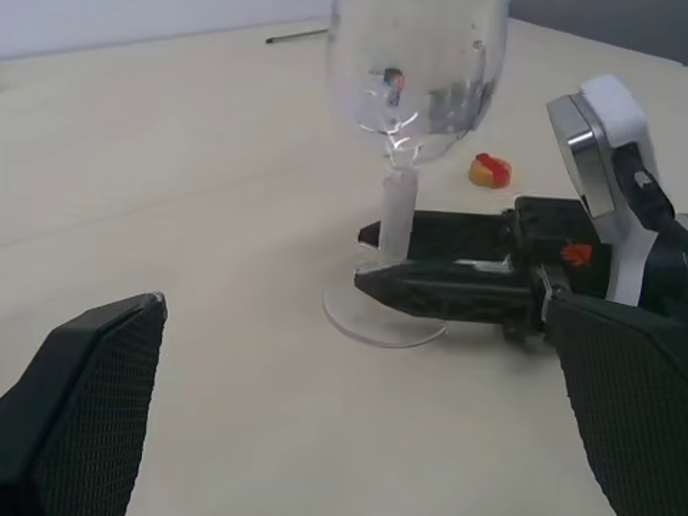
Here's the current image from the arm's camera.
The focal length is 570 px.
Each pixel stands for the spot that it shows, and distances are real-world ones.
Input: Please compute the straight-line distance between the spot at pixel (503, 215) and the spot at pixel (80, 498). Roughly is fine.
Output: around 259 millimeters
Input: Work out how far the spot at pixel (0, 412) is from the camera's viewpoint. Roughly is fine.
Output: around 61 millimeters
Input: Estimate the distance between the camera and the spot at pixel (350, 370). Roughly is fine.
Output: around 256 millimeters
